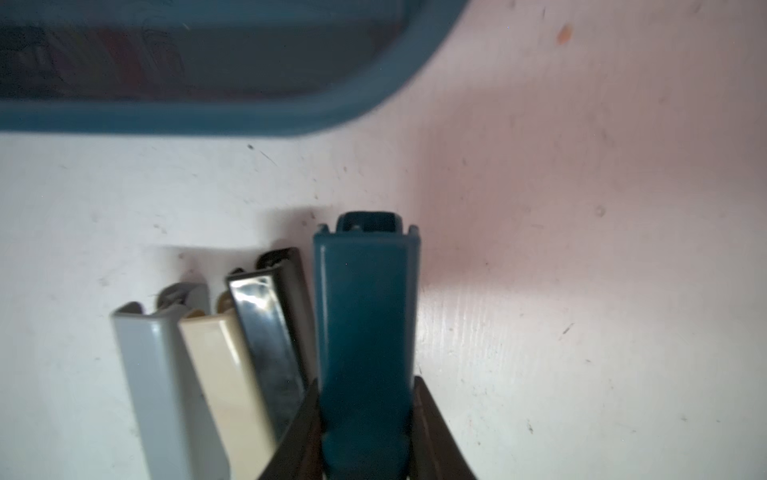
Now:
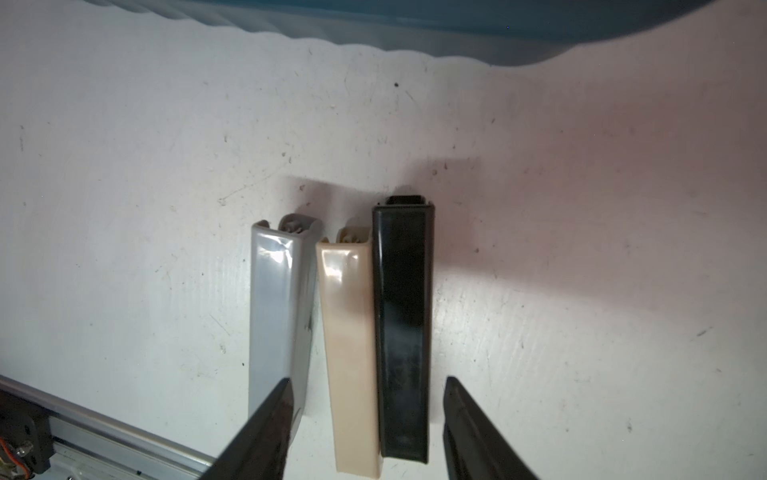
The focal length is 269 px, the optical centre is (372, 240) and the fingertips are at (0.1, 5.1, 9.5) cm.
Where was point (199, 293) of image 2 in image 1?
[97, 379]
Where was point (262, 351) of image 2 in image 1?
[153, 436]
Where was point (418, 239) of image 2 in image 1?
[277, 300]
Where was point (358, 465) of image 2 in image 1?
out of view
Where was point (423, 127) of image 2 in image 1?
[284, 183]
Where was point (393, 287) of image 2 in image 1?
[265, 348]
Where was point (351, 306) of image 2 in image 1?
[228, 375]
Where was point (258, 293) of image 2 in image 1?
[135, 379]
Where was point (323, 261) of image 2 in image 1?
[190, 338]
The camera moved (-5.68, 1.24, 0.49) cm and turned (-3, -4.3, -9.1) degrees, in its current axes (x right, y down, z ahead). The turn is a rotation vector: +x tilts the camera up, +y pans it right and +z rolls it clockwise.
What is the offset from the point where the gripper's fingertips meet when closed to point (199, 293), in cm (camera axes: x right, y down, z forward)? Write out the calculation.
Match in image 1: (97, 379)
Lens distortion: small
Corrected for the turn = (97, 379) rotated by (3, 4.3, 9.1) degrees = (125, 313)
Parallax in x = 125 - 199 = -74 px
Pixels from centre = 125 - 372 = -247 px
Depth = (focal length * move right - pixels from centre * move ahead) / parallax = (269 * (-5.68) - (-247) * 0.49) / (-74) = (-1527.92 - (-121.03)) / (-74) = -1406.89 / (-74) = 19.0 cm
Right of the camera: about -12.2 cm
Down from the camera: about 3.6 cm
From the fingertips = (right, down, depth) - fingertips = (-12.2, 3.6, 19.0) - (0.1, 5.1, 9.5) = (-12.3, -1.5, 9.5) cm
Between the fingers? no
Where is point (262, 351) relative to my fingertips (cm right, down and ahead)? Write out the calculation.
Match in image 1: (153, 436)
Lens distortion: small
Corrected for the turn = (153, 436) rotated by (3, 4.3, 9.1) degrees = (167, 373)
Parallax in x = 167 - 262 = -95 px
Pixels from centre = 167 - 372 = -205 px
Depth = (focal length * move right - pixels from centre * move ahead) / parallax = (269 * (-5.68) - (-205) * 0.49) / (-95) = (-1527.92 - (-100.45)) / (-95) = -1427.47 / (-95) = 15.0 cm
Right of the camera: about -6.2 cm
Down from the camera: about 5.8 cm
From the fingertips = (right, down, depth) - fingertips = (-6.2, 5.8, 15.0) - (0.1, 5.1, 9.5) = (-6.3, 0.7, 5.5) cm
Between the fingers? no
